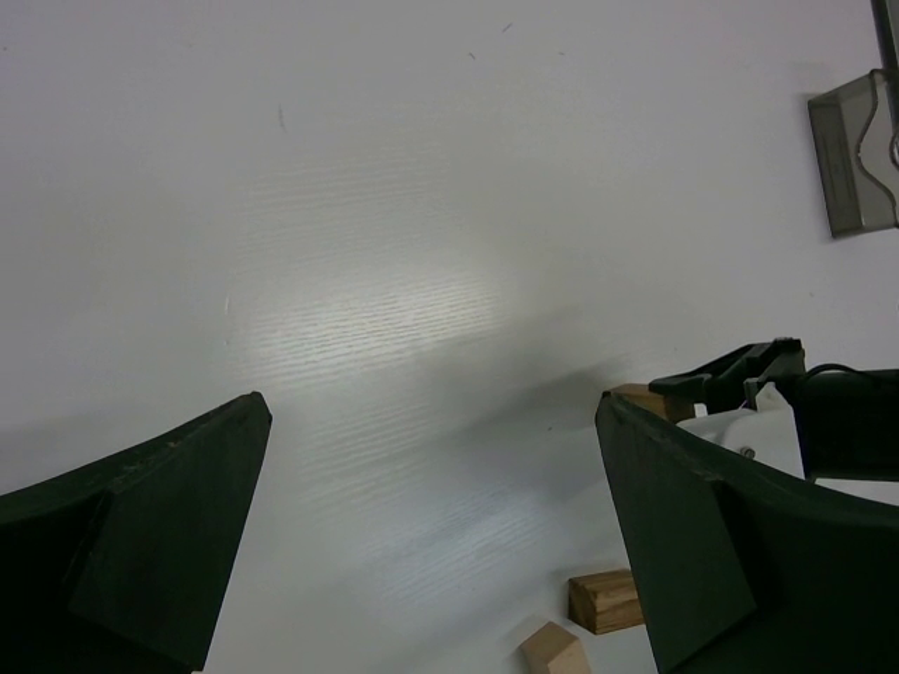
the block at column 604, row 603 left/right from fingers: 0.110 meters to the right
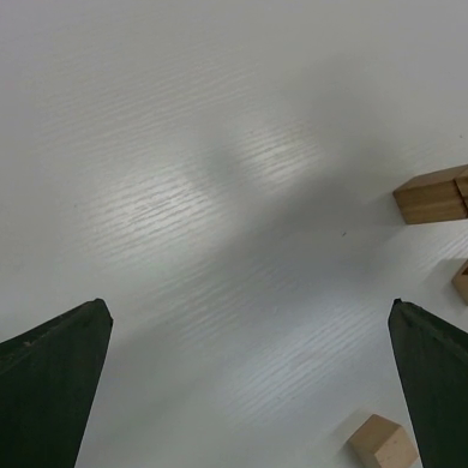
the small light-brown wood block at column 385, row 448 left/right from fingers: 0.086 meters to the right
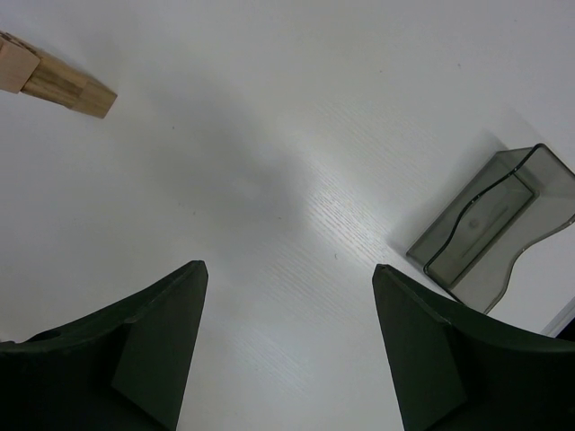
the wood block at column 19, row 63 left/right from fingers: 0.177 meters to the left
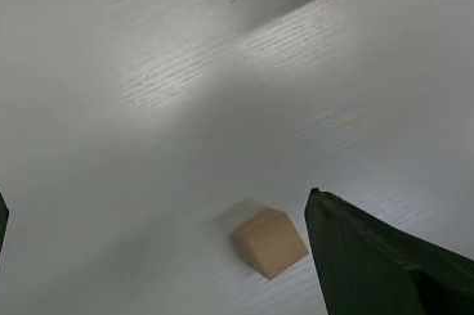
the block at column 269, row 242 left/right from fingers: 0.062 meters to the right
